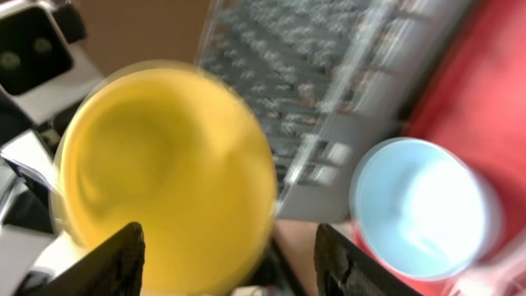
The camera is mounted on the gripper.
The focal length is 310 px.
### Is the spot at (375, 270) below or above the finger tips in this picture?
below

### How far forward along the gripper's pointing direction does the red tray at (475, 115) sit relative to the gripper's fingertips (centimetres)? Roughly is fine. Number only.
18

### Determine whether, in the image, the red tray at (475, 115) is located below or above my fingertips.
above

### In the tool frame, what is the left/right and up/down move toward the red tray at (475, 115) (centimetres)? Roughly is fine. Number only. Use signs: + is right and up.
+22, -3

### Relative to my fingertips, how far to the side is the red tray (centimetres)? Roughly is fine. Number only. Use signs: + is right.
+22

